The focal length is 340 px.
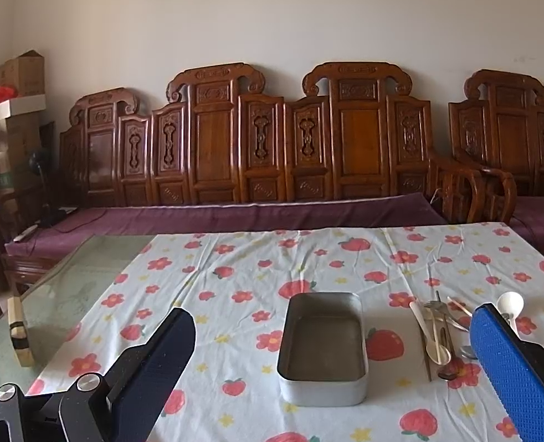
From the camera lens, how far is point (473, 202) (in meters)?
0.958

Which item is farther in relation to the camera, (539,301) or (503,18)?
(503,18)

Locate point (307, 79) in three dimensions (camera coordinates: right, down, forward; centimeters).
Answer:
(14.8, -66.4, 150.0)

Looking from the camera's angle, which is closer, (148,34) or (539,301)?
(539,301)

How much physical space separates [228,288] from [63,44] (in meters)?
1.981

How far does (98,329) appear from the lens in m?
0.601

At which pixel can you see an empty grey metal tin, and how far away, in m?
[323,349], 0.515 m

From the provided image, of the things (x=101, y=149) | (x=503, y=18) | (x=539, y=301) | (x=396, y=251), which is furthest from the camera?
(x=101, y=149)

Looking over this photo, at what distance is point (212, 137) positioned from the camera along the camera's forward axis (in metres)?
1.624

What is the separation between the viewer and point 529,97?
1.304 metres

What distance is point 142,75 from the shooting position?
5.397 ft

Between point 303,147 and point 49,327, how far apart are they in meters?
1.284

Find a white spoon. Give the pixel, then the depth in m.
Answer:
[509, 305], 0.509 m

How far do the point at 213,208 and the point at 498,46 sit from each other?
166.0 cm

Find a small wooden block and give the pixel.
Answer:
(19, 333)

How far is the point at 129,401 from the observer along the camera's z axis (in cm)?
7.3

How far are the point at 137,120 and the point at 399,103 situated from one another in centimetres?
134.3

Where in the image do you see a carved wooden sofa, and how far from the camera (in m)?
(278, 169), 1.587 m

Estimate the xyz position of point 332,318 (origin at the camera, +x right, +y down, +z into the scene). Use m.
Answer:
(0.104, 0.175, 0.587)

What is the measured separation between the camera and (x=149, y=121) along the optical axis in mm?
1671

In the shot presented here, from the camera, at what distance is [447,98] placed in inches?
56.95
